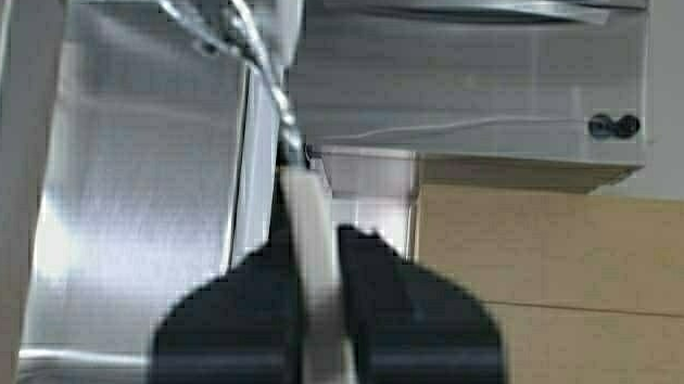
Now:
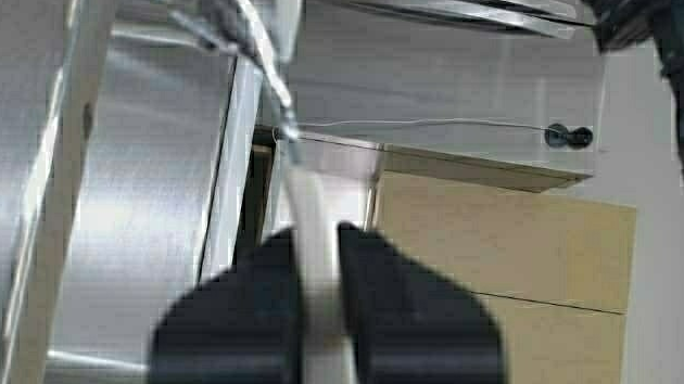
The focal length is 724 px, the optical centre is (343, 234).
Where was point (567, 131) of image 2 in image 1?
[611, 122]
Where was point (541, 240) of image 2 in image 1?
[594, 244]
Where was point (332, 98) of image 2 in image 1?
[362, 107]
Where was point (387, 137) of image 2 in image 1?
[422, 144]
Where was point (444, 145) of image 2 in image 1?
[483, 147]
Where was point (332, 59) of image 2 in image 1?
[359, 67]
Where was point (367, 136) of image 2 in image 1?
[401, 144]
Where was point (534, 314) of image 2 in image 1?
[594, 322]
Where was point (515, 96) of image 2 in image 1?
[553, 90]
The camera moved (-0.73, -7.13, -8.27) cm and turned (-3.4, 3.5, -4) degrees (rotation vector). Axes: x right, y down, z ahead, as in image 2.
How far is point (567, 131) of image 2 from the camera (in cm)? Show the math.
Same point in image 1: (611, 122)
Lens distortion: small
Corrected for the turn = (611, 122) rotated by (3.4, -3.5, 4) degrees = (573, 98)
Parallax in y = 98 − 131 = -33 px
Pixels from centre = 98 − 234 = -136 px
Depth = (focal length × move down − pixels from centre × move ahead) / parallax = (724 × (-7.13) − (-136) × (-8.27)) / (-33) = (-5162.12 − 1124.72) / (-33) = -6286.84 / (-33) = 190.5 cm
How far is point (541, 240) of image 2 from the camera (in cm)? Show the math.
Same point in image 1: (594, 244)
Lens distortion: small
Corrected for the turn = (594, 244) rotated by (3.4, -3.5, 4) degrees = (546, 217)
Parallax in y = 217 − 240 = -23 px
Pixels from centre = 217 − 234 = -17 px
Depth = (focal length × move down − pixels from centre × move ahead) / parallax = (724 × (-7.13) − (-17) × (-8.27)) / (-23) = (-5162.12 − 140.59) / (-23) = -5302.71 / (-23) = 230.6 cm
